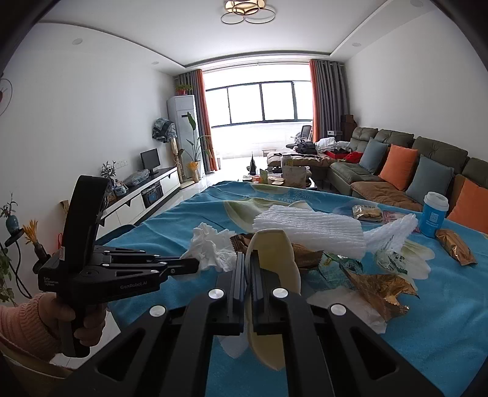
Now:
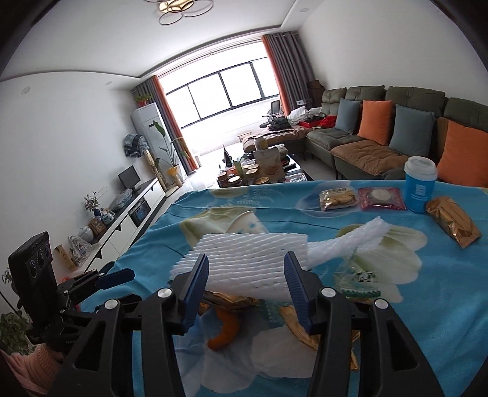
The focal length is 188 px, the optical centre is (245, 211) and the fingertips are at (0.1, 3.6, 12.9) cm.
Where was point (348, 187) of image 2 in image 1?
[376, 206]
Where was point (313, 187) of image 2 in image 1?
[347, 201]
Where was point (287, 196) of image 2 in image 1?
[324, 203]
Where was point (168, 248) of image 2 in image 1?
[208, 220]
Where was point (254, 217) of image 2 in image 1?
[308, 206]
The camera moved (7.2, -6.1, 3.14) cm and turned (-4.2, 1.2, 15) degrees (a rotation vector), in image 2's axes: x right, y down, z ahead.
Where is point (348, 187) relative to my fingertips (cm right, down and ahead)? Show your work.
Same point in image 1: (376, 206)
Lens distortion: too large to triangulate
Estimated depth ≈ 30.0 cm
Right of the camera ≈ 18.5 cm
Down from the camera ≈ -4.4 cm
Offset = (right, down, depth) - fingertips = (18.5, -4.4, 30.0) - (0.1, 3.6, 12.9) = (18.4, -8.0, 17.1) cm
If I closed now, would that point be between the fingertips? no
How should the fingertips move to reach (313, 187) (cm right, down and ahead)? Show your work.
Same point in image 1: (347, 201)
Lens distortion: too large to triangulate
Estimated depth ≈ 34.2 cm
Right of the camera ≈ 13.0 cm
Down from the camera ≈ -4.5 cm
Offset = (right, down, depth) - fingertips = (13.0, -4.5, 34.2) - (0.1, 3.6, 12.9) = (12.9, -8.1, 21.3) cm
If I closed now, would that point be between the fingertips? no
